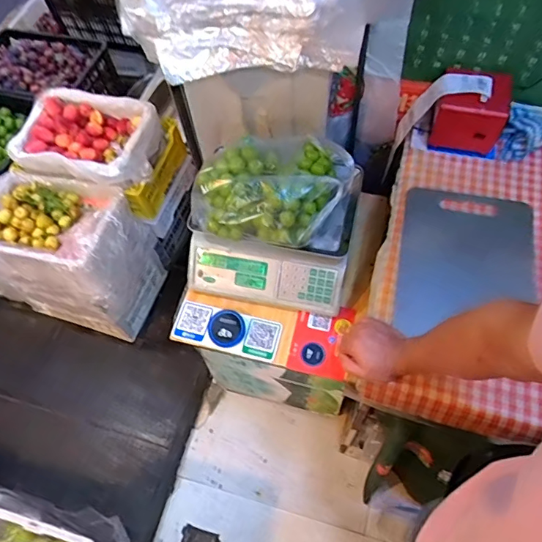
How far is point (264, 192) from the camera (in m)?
0.876
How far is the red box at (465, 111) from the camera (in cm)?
94.3
